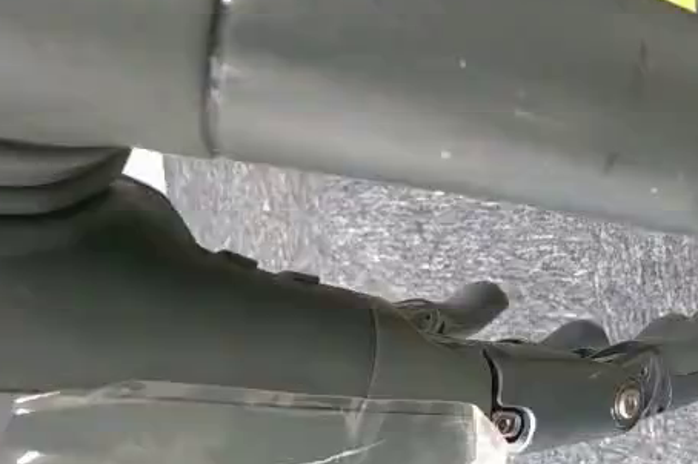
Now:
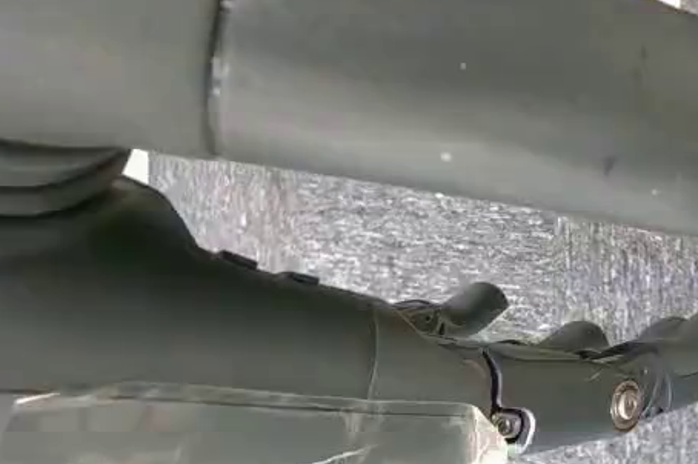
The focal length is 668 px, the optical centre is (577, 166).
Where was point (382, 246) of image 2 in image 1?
[409, 213]
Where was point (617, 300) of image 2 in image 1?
[653, 236]
